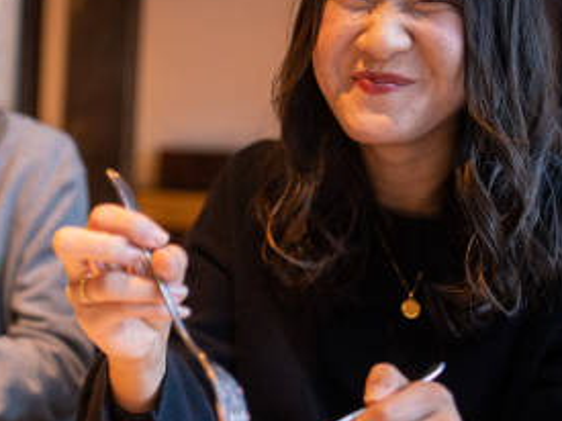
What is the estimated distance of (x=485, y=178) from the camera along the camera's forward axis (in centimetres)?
112

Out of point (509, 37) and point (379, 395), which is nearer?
point (379, 395)

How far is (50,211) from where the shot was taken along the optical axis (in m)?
1.55

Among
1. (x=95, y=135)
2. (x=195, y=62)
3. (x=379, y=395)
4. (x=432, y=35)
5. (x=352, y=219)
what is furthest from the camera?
(x=195, y=62)

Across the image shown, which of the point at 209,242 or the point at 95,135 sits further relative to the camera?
the point at 95,135

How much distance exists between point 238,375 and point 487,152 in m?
0.49

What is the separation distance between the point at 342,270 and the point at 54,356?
536 mm

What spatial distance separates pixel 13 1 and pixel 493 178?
201 centimetres

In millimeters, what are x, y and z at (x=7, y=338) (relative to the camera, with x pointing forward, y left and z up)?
(1409, 470, -219)

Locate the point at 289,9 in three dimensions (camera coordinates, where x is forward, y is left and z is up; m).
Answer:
(1.25, -0.01, 0.30)

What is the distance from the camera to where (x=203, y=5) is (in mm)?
9161

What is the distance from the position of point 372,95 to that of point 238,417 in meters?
0.44

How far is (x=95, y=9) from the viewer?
9.03ft

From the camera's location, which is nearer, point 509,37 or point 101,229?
point 101,229

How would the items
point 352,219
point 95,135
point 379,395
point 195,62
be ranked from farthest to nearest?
point 195,62, point 95,135, point 352,219, point 379,395

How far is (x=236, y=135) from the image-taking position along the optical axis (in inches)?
367

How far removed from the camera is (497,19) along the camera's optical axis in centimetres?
108

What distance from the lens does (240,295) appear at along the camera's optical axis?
1285 millimetres

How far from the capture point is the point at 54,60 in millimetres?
8588

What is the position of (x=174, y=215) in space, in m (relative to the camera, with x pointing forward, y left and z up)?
(6.54, 0.84, -0.04)

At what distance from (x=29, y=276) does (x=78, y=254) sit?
0.73 meters

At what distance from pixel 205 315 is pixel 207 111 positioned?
26.7 ft

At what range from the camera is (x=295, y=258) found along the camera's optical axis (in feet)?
3.95
